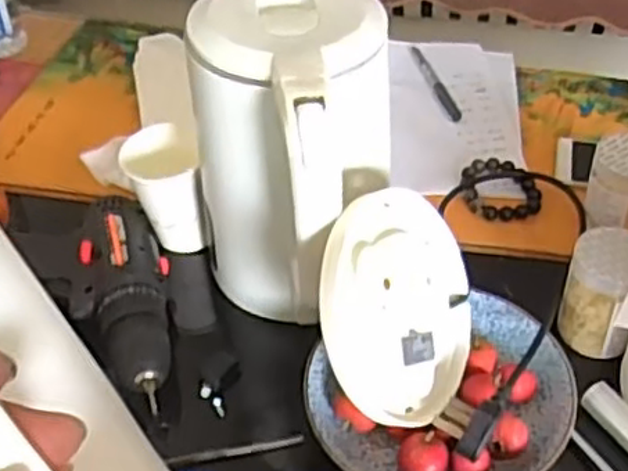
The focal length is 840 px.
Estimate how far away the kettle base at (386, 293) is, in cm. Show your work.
Opposite edges: (394, 187), (394, 427)
Physical size ≈ 15.5 cm
Apparent size = 427 − 187 = 240 px
Depth = focal length × physical size ÷ apparent size = 840 × 15.5 ÷ 240 = 54.2 cm
